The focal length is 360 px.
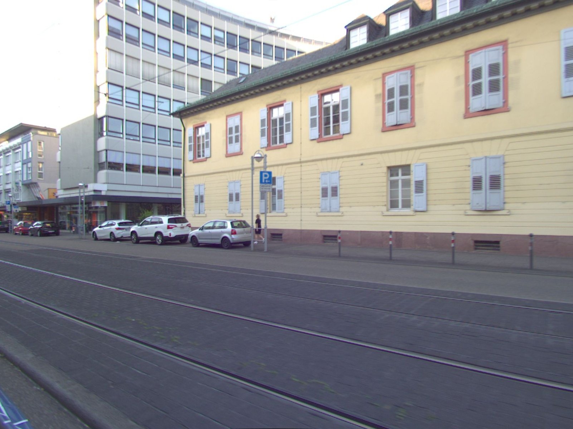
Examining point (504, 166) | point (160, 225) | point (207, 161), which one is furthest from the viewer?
point (207, 161)

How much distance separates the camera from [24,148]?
48665 millimetres

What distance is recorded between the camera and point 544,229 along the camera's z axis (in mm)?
12940

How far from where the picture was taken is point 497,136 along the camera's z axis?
13.7 meters

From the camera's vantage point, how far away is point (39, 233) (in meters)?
32.7

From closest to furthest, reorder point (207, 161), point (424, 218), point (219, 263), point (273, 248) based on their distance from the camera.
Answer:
point (219, 263) < point (424, 218) < point (273, 248) < point (207, 161)

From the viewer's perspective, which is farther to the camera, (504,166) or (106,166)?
(106,166)

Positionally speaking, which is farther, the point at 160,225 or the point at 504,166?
the point at 160,225

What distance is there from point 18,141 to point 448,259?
195 feet

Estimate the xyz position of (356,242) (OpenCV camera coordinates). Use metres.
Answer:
(3.36, 1.33, 17.33)

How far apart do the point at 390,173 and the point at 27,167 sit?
166 ft

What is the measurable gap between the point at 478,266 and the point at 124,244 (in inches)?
781

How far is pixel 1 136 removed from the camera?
180 ft

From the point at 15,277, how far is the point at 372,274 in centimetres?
893

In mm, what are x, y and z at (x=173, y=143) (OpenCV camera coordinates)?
(-12673, -7791, 39593)

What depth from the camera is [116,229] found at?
24.3 metres

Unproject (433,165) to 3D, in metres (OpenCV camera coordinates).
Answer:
(6.18, -1.99, 15.21)

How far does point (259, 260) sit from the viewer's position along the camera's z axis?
13143 millimetres

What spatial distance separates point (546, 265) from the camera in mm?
10901

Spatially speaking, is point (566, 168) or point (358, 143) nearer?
point (566, 168)

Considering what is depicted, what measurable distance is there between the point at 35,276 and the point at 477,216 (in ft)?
48.7

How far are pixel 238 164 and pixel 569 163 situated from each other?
16130 mm

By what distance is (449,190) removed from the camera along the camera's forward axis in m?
14.8
